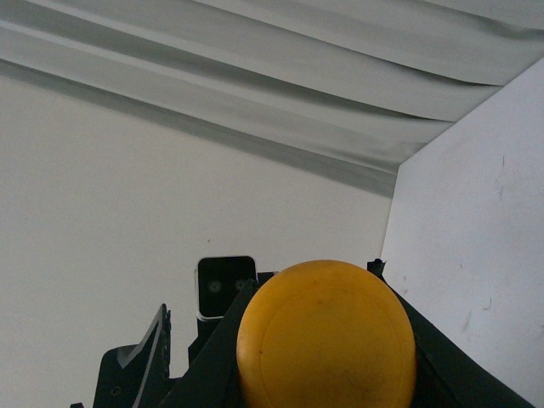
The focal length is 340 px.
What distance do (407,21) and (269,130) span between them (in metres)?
0.449

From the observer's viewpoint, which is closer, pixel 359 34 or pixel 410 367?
pixel 410 367

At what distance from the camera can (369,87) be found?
0.596 m

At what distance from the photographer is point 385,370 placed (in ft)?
0.216

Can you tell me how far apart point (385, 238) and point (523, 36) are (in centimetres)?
51.4

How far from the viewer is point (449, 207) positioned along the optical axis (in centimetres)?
60.8

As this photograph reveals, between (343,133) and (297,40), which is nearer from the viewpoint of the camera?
(297,40)

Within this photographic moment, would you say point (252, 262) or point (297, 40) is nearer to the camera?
point (252, 262)

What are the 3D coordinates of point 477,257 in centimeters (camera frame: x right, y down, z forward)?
(30.4, 7.4, 49.8)

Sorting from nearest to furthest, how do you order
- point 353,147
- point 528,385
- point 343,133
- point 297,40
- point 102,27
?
point 528,385 < point 297,40 < point 102,27 < point 343,133 < point 353,147

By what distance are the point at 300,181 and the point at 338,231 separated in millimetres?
166

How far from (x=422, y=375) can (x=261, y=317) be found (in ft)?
0.113

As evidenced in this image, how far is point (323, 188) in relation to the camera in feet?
2.959

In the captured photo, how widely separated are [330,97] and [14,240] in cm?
81.4

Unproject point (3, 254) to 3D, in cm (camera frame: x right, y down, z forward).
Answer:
(-65.2, 11.2, 81.2)

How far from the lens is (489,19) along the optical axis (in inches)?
16.72

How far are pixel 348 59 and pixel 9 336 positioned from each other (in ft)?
3.106

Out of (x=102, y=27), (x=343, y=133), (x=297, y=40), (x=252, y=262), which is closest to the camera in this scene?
(x=252, y=262)

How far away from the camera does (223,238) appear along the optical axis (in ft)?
2.817

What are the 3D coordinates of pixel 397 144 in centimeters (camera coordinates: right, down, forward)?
(29.1, -15.0, 78.7)

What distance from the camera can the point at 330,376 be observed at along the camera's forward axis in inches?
2.57

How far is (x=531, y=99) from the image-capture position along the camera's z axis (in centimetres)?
47.2

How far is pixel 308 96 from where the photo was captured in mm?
662
